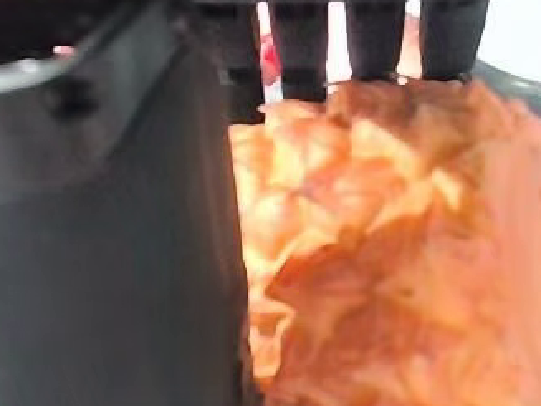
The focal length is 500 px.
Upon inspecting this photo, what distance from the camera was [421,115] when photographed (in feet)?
0.332

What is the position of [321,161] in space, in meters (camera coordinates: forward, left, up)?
(0.104, -0.011, 0.009)

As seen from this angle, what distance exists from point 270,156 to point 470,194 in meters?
0.043

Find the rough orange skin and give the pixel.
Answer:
(426,275)

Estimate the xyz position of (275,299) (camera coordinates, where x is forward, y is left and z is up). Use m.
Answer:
(0.098, -0.001, -0.018)

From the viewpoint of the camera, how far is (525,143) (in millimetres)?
100

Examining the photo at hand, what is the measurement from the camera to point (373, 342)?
95mm

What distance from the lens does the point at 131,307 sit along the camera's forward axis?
6.1cm

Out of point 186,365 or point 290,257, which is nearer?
point 186,365

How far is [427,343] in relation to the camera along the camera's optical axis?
94mm

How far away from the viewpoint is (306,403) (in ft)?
0.314

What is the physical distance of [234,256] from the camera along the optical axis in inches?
2.82

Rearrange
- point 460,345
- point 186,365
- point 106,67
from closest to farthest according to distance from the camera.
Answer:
point 106,67 < point 186,365 < point 460,345

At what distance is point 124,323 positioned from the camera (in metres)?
0.061

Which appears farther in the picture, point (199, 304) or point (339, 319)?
point (339, 319)

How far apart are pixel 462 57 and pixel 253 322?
0.072 m
